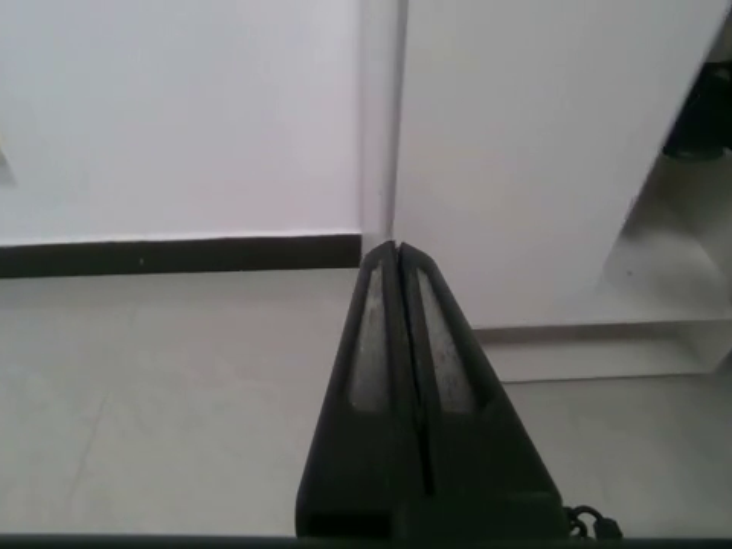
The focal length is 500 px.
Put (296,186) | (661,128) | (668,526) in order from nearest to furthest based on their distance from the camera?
(661,128)
(668,526)
(296,186)

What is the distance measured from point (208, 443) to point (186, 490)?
5.5cm

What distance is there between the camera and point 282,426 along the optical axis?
22.52 inches

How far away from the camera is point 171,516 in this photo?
496mm

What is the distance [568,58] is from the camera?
34.9 cm

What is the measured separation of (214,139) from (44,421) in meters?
0.390

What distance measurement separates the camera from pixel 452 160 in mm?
396

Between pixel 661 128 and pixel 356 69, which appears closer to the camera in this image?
pixel 661 128

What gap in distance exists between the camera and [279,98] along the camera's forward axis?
57.8 cm

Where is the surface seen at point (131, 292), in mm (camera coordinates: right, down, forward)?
(-337, 25, 696)

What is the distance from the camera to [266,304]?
2.277 feet

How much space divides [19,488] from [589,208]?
2.095 feet

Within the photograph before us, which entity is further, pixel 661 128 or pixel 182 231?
pixel 182 231

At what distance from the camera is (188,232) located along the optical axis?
0.684 m

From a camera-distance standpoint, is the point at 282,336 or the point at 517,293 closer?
the point at 517,293

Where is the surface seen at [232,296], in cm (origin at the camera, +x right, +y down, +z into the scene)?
(-19.2, 3.2, 69.9)

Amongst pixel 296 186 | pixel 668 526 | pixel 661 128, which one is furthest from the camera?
pixel 296 186

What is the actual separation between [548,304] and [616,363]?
203mm

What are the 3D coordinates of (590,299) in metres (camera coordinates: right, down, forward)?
(0.253, 0.029, 0.561)

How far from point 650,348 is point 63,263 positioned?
813 millimetres

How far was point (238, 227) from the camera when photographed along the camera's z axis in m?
0.687

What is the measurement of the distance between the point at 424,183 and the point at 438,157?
0.025 m

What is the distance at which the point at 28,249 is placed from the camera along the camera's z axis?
26.39 inches
